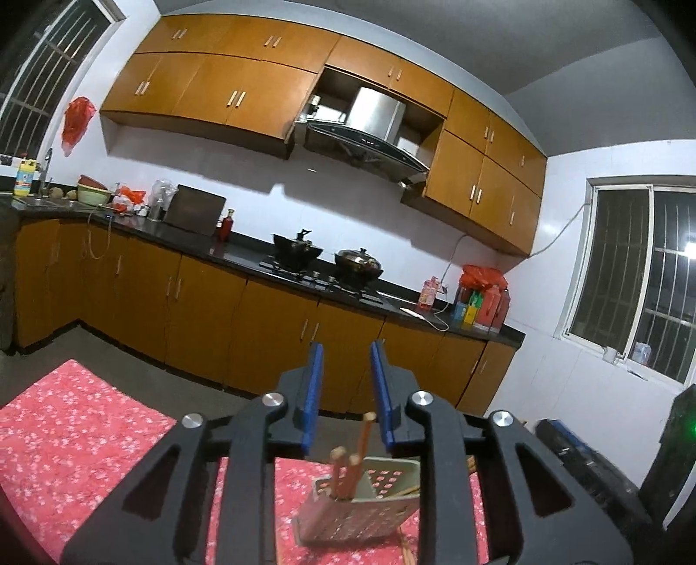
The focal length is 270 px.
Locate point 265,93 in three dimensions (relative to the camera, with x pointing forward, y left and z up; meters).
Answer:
(1.275, 0.497, 1.160)

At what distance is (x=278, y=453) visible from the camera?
0.223 ft

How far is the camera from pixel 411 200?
5.888 feet

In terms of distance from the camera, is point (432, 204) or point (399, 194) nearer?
point (432, 204)

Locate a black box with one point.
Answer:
(579,456)

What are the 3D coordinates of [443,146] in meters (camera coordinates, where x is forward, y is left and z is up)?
(1.550, -0.653, 0.924)

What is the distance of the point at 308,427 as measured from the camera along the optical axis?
0.076 m

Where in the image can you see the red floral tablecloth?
(87, 439)

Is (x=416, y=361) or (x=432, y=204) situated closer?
(x=416, y=361)

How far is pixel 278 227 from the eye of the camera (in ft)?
5.890

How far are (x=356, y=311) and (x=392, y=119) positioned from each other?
126.3 centimetres

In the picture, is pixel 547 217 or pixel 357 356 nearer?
pixel 357 356

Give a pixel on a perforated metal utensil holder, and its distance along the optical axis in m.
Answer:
(357, 509), 0.200 m

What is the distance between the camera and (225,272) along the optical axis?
1.235 m

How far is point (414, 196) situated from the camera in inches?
67.66

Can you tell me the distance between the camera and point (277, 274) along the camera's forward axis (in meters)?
1.338

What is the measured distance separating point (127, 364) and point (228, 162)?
1508 millimetres

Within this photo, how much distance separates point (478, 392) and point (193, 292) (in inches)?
78.01

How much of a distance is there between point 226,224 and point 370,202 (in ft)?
3.393

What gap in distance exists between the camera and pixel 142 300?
3.799 feet
